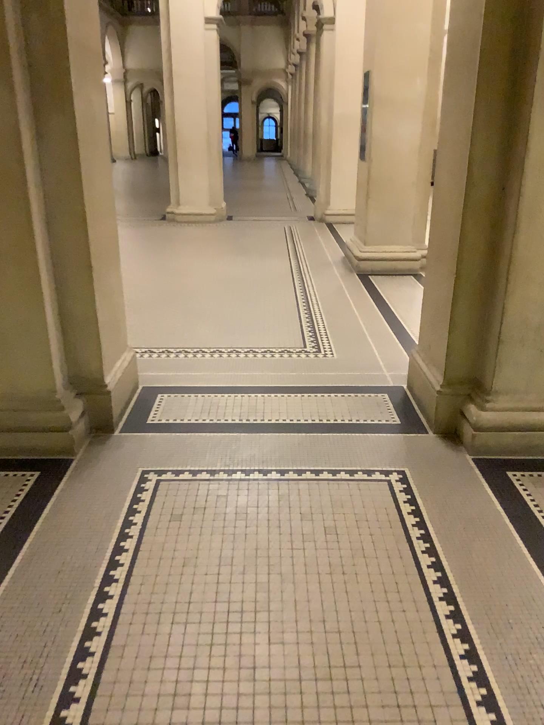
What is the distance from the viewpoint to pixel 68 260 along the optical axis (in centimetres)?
286

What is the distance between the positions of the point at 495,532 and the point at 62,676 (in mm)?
1616

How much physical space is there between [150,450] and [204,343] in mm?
1593

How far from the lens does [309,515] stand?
2.45m

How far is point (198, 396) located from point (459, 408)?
147cm

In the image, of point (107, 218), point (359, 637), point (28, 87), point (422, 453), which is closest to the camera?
point (359, 637)

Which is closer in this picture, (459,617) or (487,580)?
(459,617)

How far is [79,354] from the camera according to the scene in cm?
304

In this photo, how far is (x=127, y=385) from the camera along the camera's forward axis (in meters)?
3.58

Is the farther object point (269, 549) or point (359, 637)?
point (269, 549)

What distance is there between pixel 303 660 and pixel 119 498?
3.62 ft

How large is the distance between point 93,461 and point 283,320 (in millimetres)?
2369

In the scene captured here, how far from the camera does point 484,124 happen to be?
267 cm

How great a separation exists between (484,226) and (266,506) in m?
1.61

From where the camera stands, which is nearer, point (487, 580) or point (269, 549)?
point (487, 580)

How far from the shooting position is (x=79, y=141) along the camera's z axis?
109 inches

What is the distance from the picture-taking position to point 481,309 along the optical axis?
2869 mm

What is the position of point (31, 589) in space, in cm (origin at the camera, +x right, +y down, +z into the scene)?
(-82, 80, 205)

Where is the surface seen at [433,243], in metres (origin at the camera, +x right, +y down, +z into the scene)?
(0.82, -0.56, 3.03)

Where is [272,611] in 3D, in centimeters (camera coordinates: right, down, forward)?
(0, 84, 196)

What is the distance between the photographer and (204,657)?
1.79 m

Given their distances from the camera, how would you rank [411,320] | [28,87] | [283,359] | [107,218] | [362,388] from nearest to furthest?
[28,87]
[107,218]
[362,388]
[283,359]
[411,320]

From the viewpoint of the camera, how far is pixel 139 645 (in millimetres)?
1827
